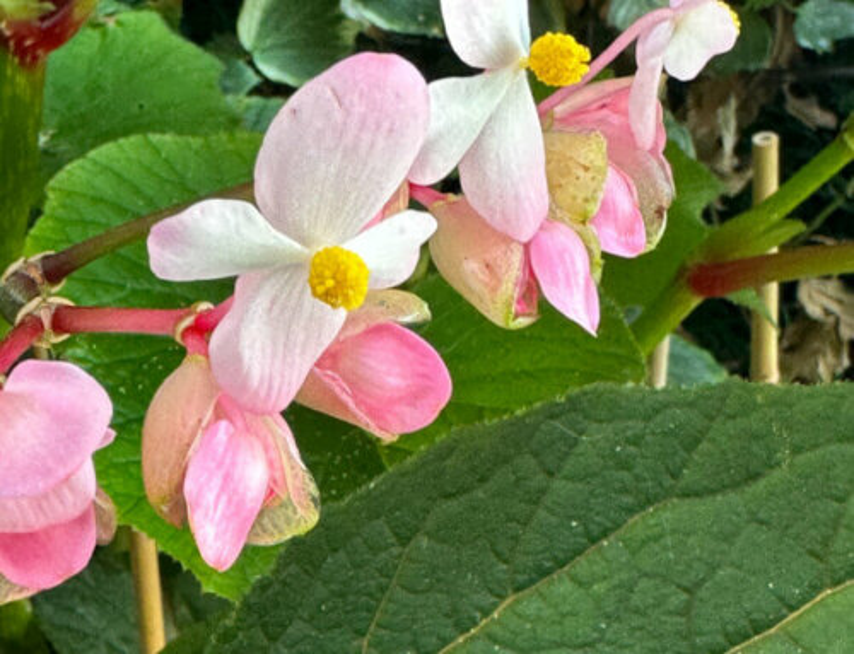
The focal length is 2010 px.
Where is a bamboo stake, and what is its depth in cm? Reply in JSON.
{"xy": [769, 291], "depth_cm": 62.5}
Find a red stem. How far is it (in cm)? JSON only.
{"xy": [116, 320], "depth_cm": 33.1}
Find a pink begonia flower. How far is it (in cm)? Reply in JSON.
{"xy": [306, 227], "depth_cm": 30.2}
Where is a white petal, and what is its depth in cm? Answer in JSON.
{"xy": [342, 149], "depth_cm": 29.5}
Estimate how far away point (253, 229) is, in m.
0.295
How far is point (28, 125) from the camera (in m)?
0.357
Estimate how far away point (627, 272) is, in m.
0.584
